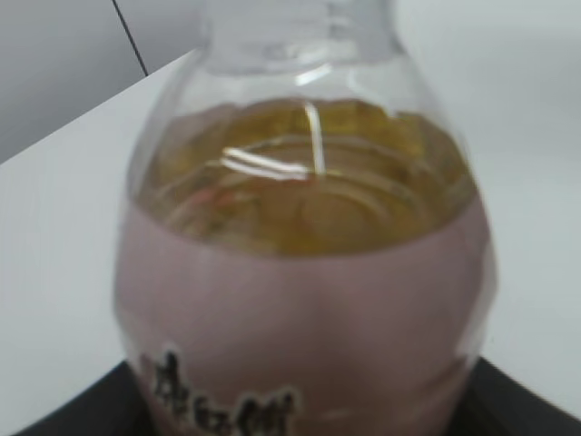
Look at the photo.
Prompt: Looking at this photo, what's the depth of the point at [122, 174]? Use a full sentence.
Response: From the lens, the point at [122, 174] is about 0.359 m away.

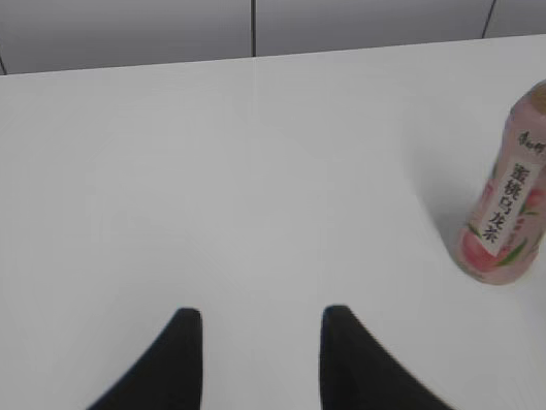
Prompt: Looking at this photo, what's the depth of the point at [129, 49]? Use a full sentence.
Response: From the lens, the point at [129, 49] is about 0.766 m away.

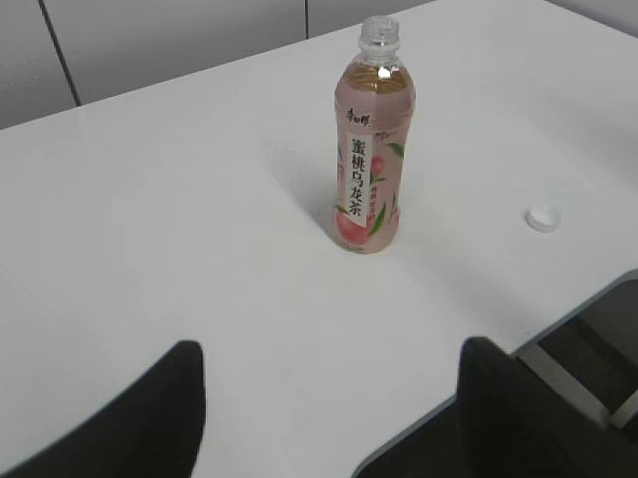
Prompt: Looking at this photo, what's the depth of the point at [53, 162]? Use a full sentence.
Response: From the lens, the point at [53, 162] is about 0.584 m away.

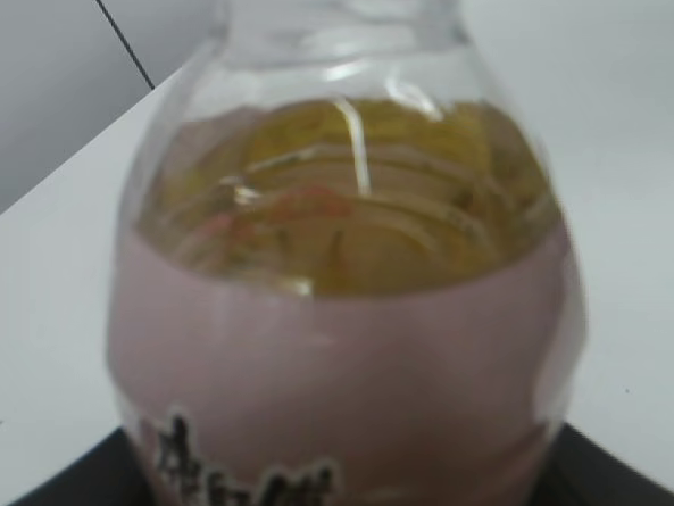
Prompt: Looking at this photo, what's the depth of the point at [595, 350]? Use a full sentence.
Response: From the lens, the point at [595, 350] is about 0.224 m away.

